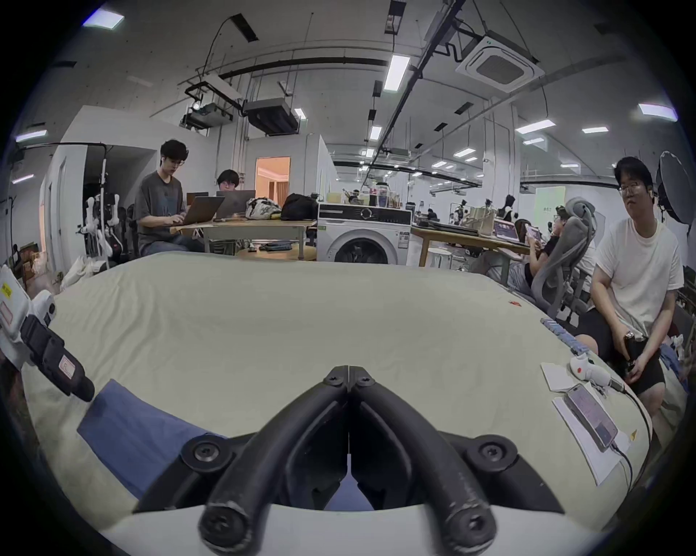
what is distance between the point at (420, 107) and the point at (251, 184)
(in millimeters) 6536 mm
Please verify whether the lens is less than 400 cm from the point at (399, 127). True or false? false
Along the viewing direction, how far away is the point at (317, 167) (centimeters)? 556.5 cm
